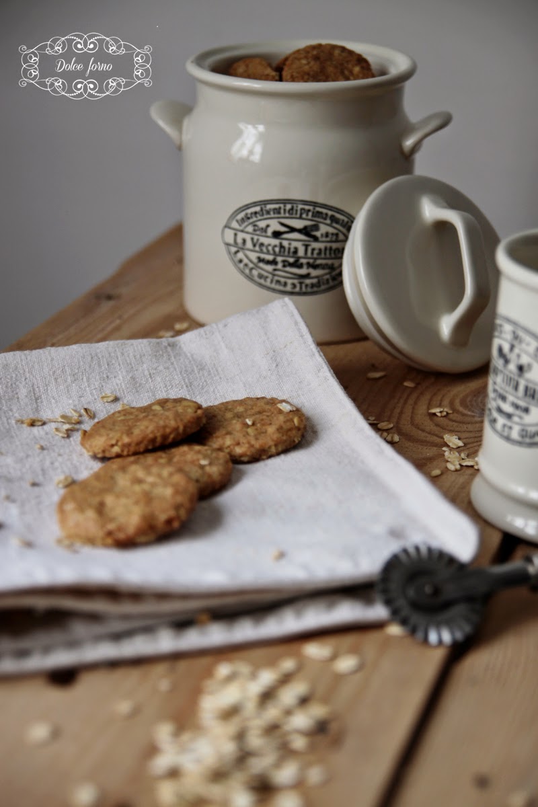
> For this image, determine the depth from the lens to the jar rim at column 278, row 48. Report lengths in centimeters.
80 cm
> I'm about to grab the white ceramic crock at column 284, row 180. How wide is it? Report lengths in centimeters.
17 cm
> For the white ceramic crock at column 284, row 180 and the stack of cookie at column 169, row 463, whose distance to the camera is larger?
The white ceramic crock
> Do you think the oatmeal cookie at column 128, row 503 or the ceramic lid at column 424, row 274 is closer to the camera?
The oatmeal cookie
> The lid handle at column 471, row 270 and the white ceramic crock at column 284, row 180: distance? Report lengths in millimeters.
120 mm
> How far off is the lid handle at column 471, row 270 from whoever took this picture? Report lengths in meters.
0.71 m
